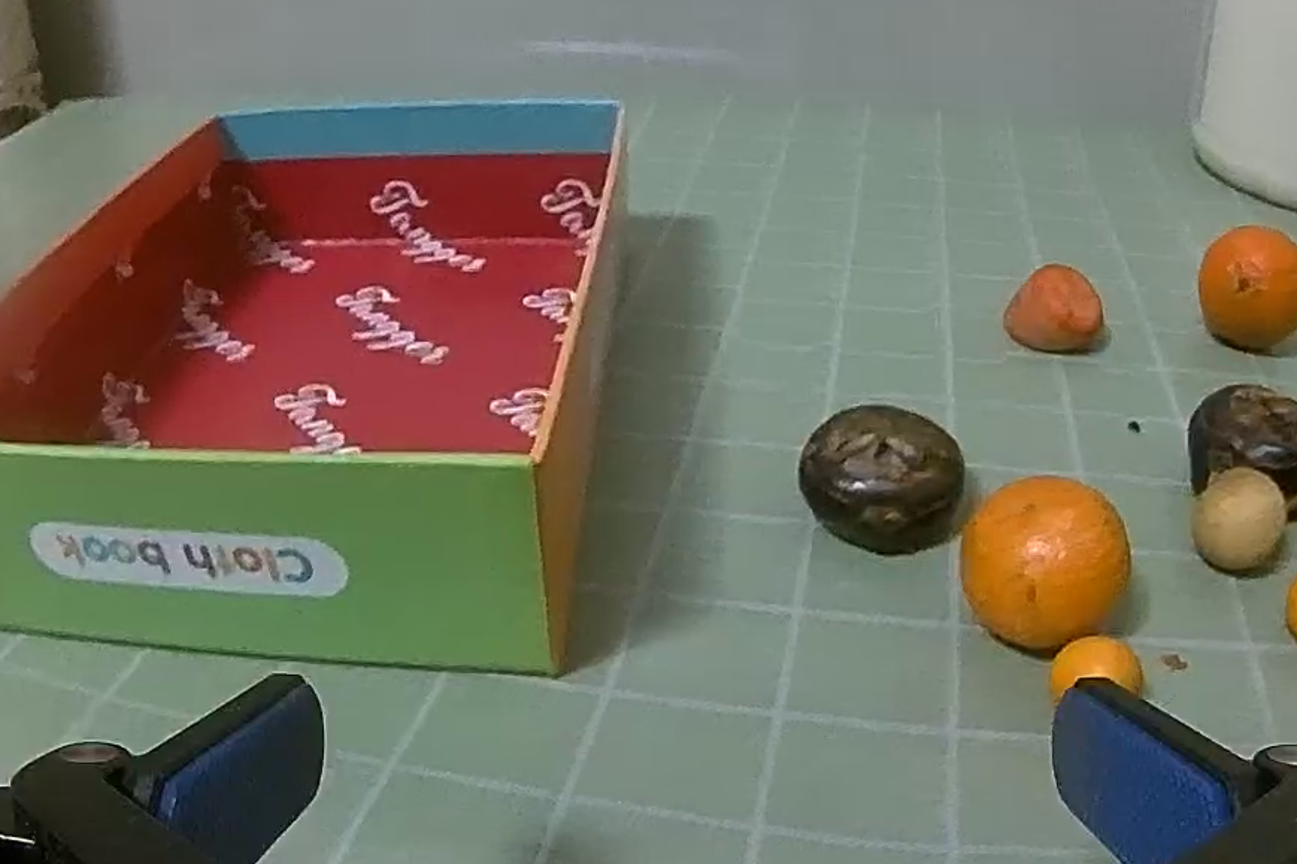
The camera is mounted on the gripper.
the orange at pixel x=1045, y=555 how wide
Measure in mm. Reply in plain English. Side to side, the width of the orange at pixel x=1045, y=555 is about 38 millimetres.
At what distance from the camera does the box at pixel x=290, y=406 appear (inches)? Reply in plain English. The depth of the box at pixel x=290, y=406 is 13.1 inches.
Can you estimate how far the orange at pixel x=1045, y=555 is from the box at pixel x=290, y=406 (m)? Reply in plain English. A string stretched from the box at pixel x=290, y=406 to the orange at pixel x=1045, y=555 would measure 0.227 metres.
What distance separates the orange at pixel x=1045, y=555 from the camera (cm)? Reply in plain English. The range from the camera to the orange at pixel x=1045, y=555 is 23.1 centimetres.
